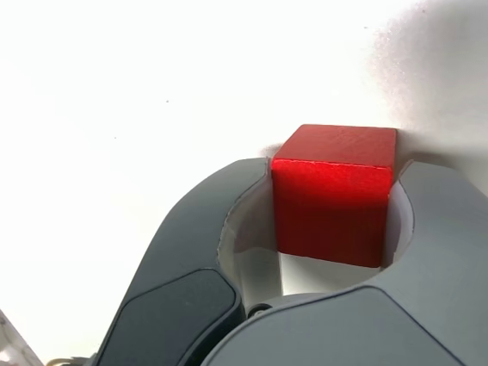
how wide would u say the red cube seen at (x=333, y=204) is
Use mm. Around 38 mm
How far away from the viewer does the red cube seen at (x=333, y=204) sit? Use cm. Around 11.1 cm
